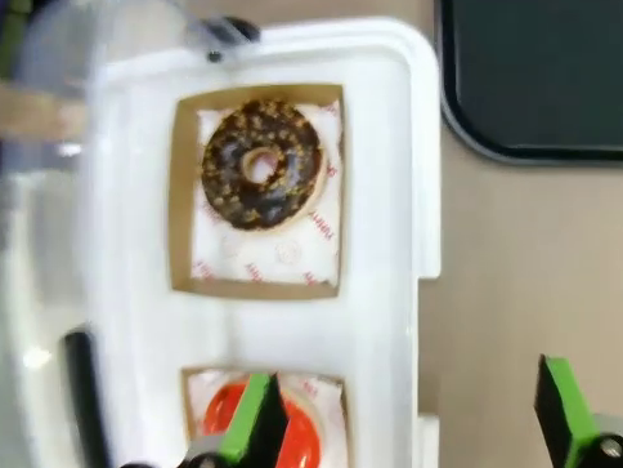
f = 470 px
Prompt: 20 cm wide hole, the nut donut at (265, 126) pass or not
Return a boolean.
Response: True

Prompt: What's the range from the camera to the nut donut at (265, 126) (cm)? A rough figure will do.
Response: 31 cm or so.

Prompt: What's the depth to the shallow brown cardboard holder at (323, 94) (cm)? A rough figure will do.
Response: It's roughly 32 cm from the lens.

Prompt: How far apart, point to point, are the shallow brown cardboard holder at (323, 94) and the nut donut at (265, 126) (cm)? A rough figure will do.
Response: About 5 cm.

